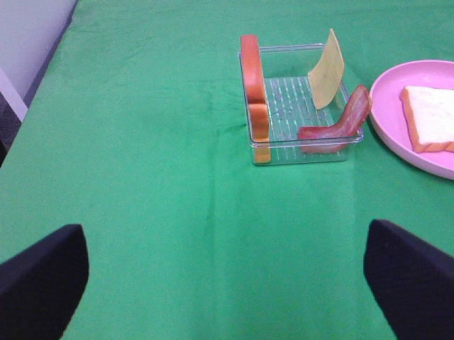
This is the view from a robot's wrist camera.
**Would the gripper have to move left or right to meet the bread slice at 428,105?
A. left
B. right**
B

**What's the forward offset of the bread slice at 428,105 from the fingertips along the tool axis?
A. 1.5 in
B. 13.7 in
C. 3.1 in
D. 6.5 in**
B

